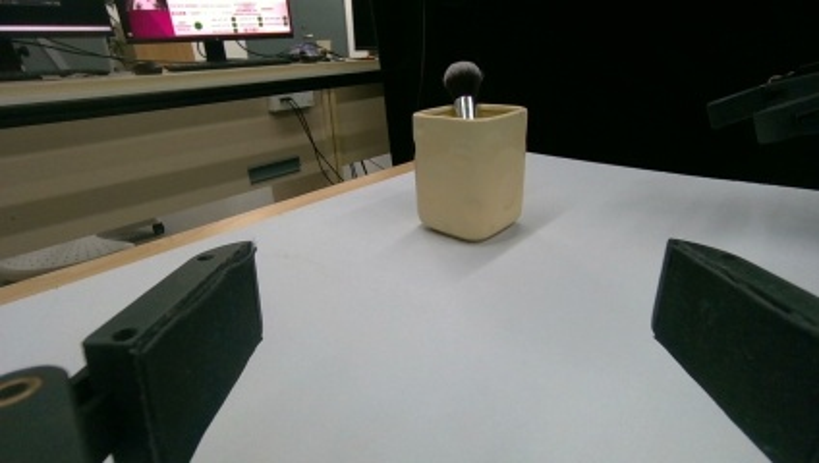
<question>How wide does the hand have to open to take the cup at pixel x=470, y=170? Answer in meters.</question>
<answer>0.095 m</answer>
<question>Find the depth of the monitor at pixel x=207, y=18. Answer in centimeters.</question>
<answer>156.4 cm</answer>
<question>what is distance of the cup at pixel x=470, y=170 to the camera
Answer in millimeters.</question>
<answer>345 mm</answer>
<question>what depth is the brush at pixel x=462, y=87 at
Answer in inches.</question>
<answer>15.6 in</answer>
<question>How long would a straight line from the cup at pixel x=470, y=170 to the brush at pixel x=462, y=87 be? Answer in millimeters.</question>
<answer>101 mm</answer>
